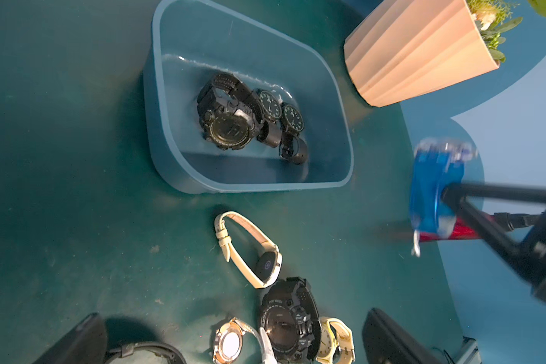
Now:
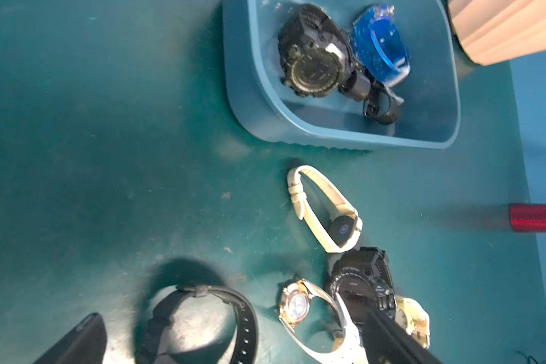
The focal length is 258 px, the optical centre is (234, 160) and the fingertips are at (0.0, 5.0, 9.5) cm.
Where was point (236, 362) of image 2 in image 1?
out of view
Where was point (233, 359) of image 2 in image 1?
out of view
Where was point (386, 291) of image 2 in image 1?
[304, 318]
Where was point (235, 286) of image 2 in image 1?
[167, 336]
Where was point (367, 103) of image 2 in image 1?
[282, 147]
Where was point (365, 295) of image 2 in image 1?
[290, 323]
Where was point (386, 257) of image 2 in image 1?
[307, 284]
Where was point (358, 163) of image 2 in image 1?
[279, 200]
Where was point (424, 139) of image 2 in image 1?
[325, 180]
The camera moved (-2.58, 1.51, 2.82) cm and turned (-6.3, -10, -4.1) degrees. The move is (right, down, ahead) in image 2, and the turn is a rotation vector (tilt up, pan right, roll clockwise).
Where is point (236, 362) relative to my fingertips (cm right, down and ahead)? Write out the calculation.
Same point in image 1: out of view, so can't triangulate
Estimated depth ~ 18.0 cm
Right of the camera ~ 0.2 cm
Down from the camera ~ 13.2 cm
Offset = (right, down, depth) - fingertips = (0.2, 13.2, 18.0) - (0.0, 5.0, 9.5) = (0.2, 8.2, 8.5) cm
Between the fingers? no
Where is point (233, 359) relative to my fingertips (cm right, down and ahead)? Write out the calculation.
Same point in image 1: out of view, so can't triangulate
Estimated depth ~ 18.2 cm
Right of the camera ~ -0.1 cm
Down from the camera ~ 13.1 cm
Offset = (right, down, depth) - fingertips = (-0.1, 13.1, 18.2) - (0.0, 5.0, 9.5) = (-0.1, 8.1, 8.7) cm
Between the fingers? no
